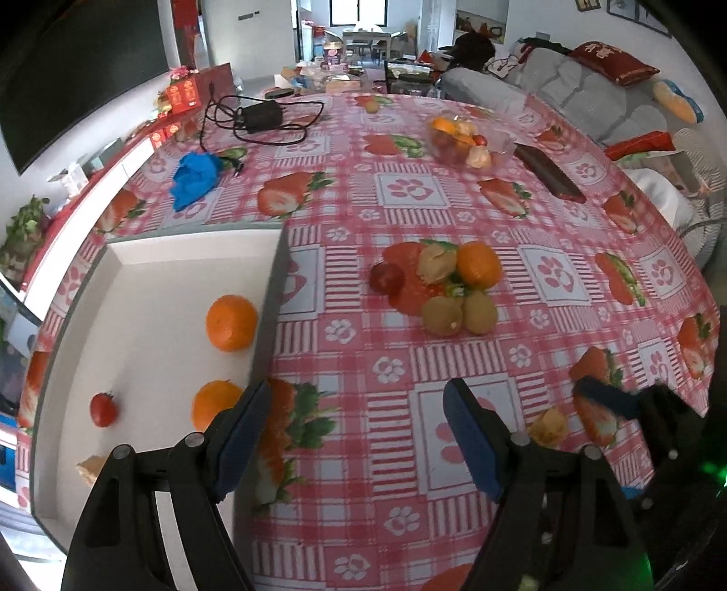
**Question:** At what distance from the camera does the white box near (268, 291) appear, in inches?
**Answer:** Close to 6.4 in.

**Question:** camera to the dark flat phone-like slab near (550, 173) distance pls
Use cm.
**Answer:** 32.0 cm or so.

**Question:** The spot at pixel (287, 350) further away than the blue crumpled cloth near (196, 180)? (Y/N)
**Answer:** N

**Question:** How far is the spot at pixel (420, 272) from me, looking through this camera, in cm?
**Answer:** I'd say 20.1 cm.

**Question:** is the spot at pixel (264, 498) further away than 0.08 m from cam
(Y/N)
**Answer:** Y

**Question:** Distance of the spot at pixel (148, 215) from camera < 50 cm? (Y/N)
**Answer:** Y

